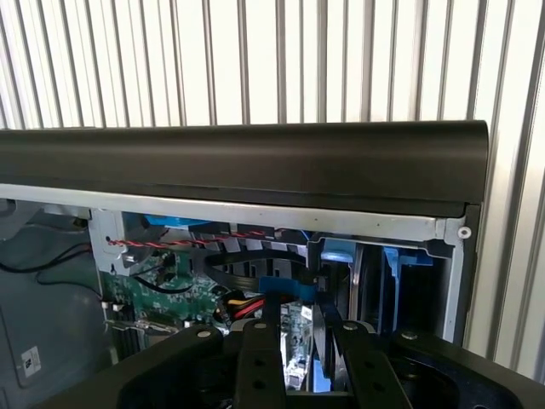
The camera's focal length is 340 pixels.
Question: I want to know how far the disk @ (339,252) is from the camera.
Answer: 16.9 centimeters

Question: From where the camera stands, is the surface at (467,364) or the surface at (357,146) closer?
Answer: the surface at (467,364)

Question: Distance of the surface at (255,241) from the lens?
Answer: 25.8 centimeters

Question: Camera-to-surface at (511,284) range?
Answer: 28.9 centimeters

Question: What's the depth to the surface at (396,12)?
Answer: 27.5 centimeters

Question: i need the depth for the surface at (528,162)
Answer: 26.3 centimeters

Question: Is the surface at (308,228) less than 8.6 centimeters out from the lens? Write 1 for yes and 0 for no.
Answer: 0

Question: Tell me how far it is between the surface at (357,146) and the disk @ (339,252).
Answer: 5.5 centimeters

